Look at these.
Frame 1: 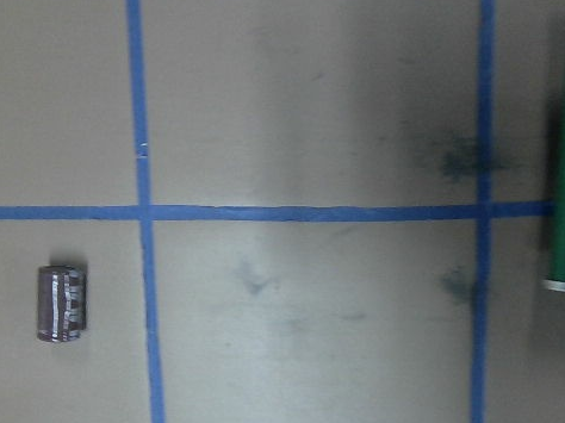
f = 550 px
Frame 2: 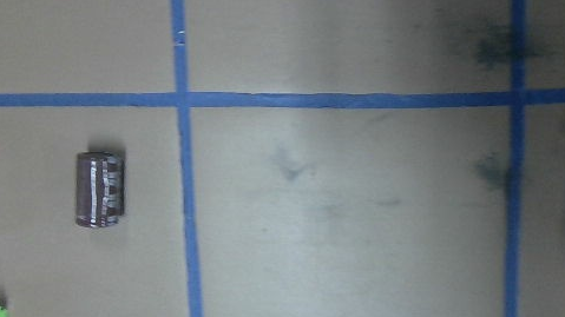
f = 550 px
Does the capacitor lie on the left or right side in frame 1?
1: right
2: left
2
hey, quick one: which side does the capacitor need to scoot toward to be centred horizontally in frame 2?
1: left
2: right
2
